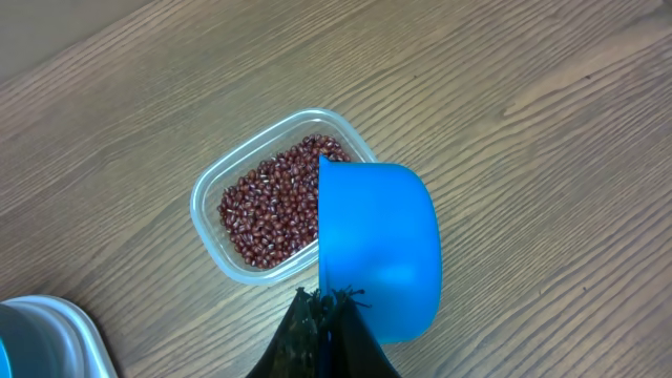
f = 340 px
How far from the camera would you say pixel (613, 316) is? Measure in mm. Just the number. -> 322
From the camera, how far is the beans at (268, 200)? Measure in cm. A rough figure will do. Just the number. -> 31
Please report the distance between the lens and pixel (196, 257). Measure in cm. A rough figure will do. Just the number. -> 35
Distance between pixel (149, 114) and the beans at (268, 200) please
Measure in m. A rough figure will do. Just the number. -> 0.20
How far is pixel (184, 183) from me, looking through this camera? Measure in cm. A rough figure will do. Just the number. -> 37
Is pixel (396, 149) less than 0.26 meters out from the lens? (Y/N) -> N
